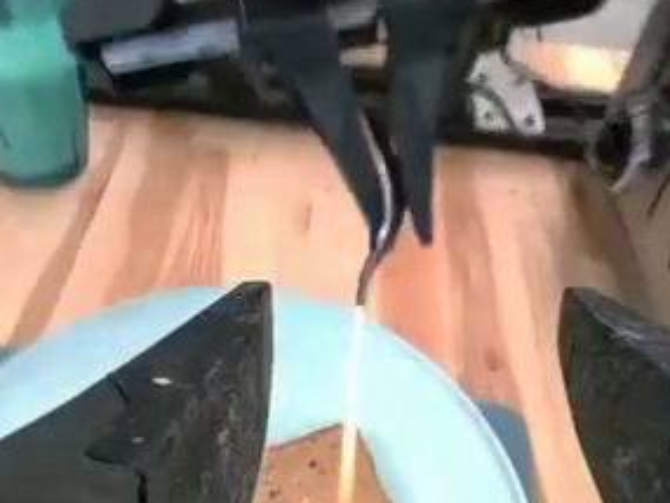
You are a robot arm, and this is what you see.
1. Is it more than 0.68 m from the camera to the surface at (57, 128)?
No
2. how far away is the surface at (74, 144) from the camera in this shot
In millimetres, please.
Its depth is about 502 mm.
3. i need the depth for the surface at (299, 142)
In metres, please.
Looks like 0.569 m.
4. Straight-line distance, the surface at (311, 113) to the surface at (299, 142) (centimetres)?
33.0 cm or so.
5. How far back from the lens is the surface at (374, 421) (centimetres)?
The surface at (374, 421) sits about 38.9 cm away.
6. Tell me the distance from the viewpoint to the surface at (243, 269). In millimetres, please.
Somewhere near 468 mm.
